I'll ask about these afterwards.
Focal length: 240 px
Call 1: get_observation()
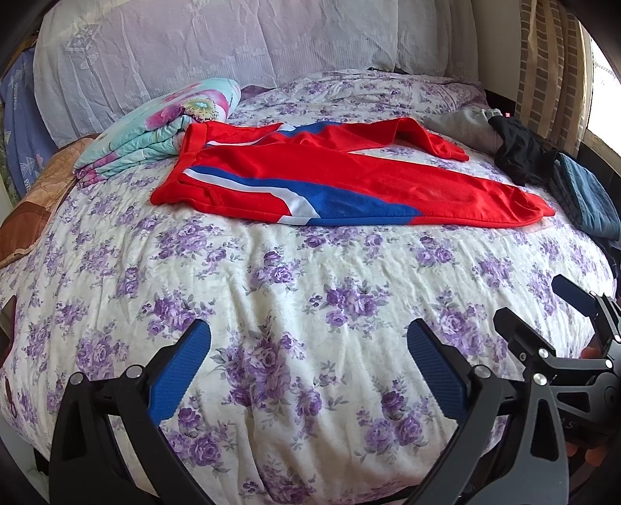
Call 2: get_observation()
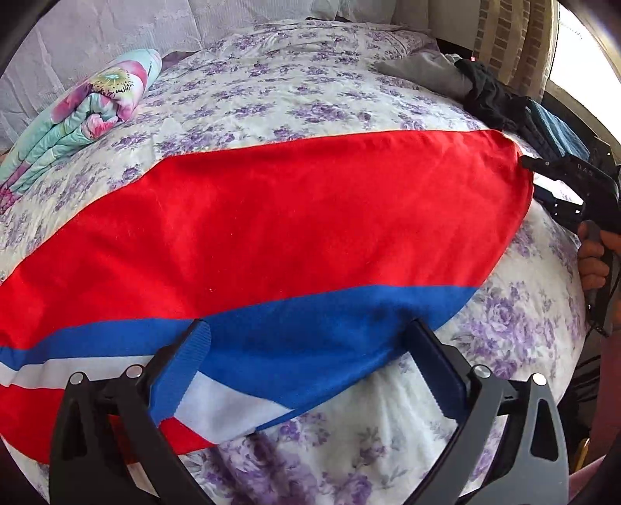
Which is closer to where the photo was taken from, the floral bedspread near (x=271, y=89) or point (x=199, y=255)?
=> Point (x=199, y=255)
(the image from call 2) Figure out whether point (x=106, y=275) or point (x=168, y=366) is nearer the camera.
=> Point (x=168, y=366)
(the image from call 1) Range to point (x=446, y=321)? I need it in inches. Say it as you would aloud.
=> Seven inches
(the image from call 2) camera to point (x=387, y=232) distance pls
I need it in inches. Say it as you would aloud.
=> Six inches
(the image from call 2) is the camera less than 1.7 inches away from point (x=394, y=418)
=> No
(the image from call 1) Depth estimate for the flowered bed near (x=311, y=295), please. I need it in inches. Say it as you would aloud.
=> Eight inches
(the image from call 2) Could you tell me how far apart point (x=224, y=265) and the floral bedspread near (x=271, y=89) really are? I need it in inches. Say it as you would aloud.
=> Thirteen inches
